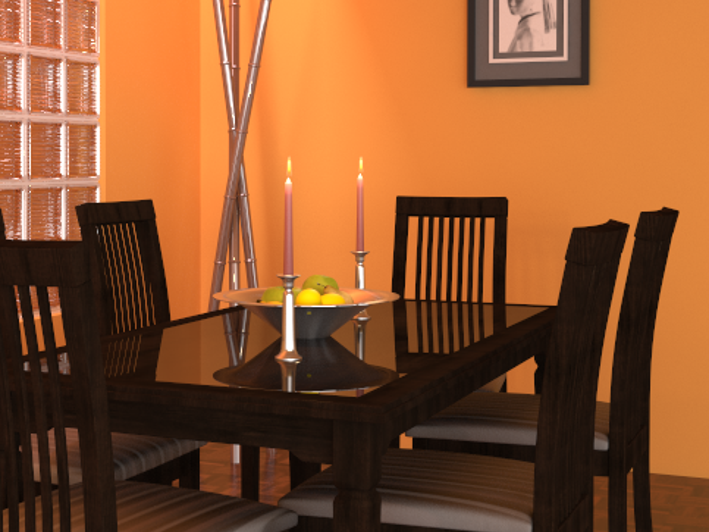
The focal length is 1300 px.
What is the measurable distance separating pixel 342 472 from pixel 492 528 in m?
0.25

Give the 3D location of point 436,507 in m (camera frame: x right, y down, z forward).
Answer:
(0.11, 0.34, 1.87)

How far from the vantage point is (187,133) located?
416cm

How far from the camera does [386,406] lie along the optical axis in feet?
5.61

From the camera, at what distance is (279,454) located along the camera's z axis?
3.98 m

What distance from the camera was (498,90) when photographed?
3.88 m

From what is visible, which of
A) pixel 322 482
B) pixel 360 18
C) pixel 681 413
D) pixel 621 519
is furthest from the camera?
pixel 360 18

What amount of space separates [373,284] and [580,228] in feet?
7.50

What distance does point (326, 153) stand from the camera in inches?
161

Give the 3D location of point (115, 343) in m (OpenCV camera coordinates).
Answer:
(-0.41, 0.13, 2.25)

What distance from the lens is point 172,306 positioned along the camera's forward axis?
411 centimetres

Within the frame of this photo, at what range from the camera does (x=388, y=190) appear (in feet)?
13.2

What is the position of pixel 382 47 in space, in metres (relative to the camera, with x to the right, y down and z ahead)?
(0.09, -0.67, 3.99)

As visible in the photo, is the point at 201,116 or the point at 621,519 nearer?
the point at 621,519

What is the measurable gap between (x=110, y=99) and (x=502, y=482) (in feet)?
7.03

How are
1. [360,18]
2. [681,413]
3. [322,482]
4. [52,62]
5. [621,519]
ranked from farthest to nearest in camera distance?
[360,18], [681,413], [52,62], [621,519], [322,482]

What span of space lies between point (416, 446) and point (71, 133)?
159cm

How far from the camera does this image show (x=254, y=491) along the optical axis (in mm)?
2607

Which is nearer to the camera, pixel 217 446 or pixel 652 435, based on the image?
pixel 652 435

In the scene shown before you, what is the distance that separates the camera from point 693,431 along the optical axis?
3.75 metres

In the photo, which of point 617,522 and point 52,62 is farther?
point 52,62

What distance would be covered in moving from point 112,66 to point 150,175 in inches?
15.2

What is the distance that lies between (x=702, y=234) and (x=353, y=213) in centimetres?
105
